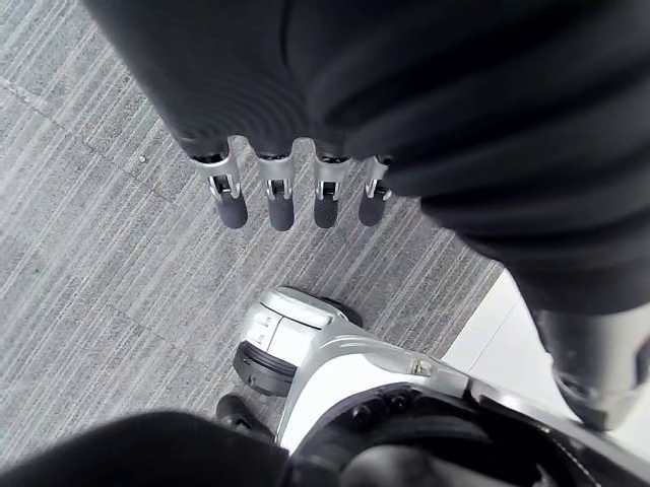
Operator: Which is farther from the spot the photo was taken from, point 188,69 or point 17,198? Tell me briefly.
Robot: Point 17,198.
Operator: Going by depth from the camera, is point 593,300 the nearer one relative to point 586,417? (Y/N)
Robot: Y
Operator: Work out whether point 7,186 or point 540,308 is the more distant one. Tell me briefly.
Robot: I'd go with point 7,186.
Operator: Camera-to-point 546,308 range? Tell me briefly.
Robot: 7.7 cm or so.
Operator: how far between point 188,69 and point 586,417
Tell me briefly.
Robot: About 14.5 cm apart.
